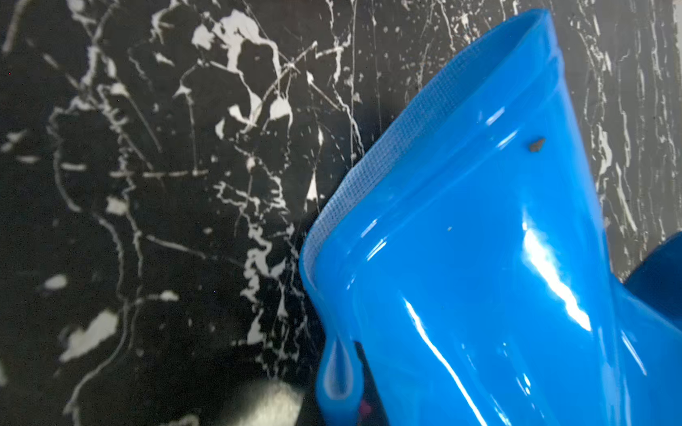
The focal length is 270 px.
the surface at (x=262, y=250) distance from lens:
10.3 centimeters
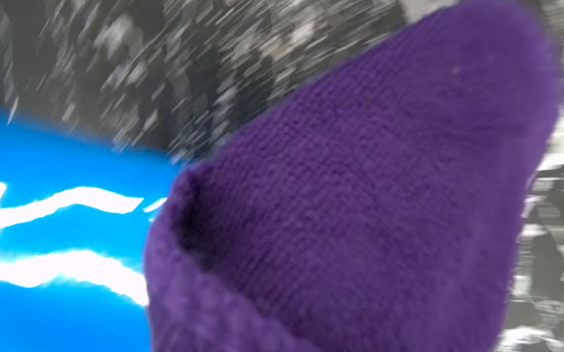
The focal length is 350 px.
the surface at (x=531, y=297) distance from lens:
24.4 centimeters
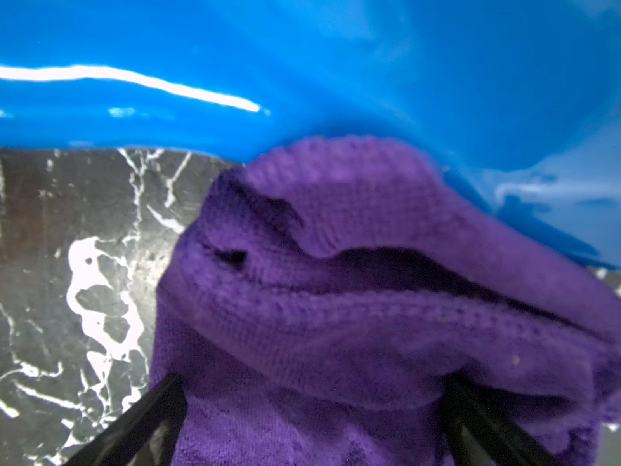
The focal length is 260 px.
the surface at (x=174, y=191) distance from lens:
7.6 centimeters
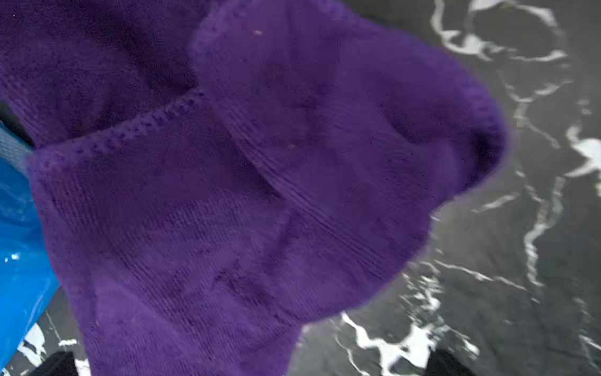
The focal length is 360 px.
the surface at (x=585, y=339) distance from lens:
16.4 centimeters
